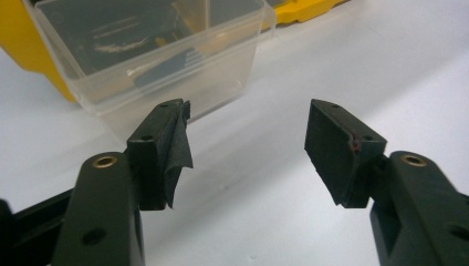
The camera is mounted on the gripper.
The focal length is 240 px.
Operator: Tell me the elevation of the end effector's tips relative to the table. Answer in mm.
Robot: About 100 millimetres.
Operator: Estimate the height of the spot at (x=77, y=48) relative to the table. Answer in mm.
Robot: About 64 millimetres.
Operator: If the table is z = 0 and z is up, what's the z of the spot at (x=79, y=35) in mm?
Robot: About 73 millimetres.
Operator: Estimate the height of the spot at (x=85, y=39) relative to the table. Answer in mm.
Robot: About 69 millimetres.
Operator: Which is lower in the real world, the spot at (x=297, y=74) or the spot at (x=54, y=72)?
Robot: The spot at (x=297, y=74).
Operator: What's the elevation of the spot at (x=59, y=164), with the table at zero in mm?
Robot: About 0 millimetres.
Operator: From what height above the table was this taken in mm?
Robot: About 192 millimetres.
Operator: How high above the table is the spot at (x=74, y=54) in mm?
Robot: About 61 millimetres.
